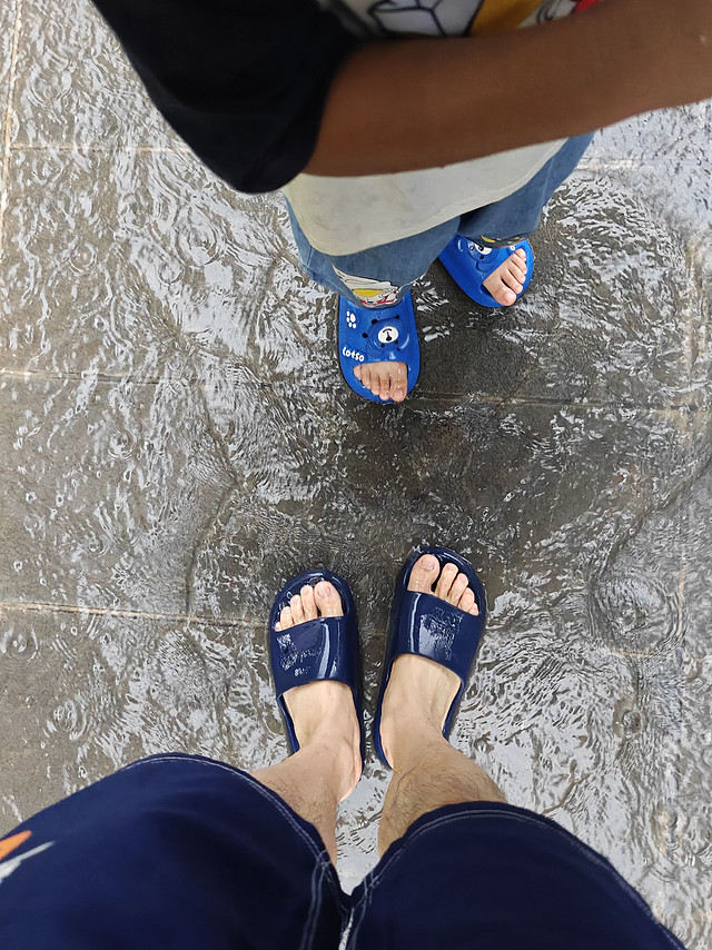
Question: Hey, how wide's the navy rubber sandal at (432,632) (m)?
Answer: Maybe 0.109m.

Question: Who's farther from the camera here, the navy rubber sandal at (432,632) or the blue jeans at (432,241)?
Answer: The navy rubber sandal, I'd say.

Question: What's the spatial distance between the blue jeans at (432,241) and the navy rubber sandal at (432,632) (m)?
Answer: Best guess: 0.504m.

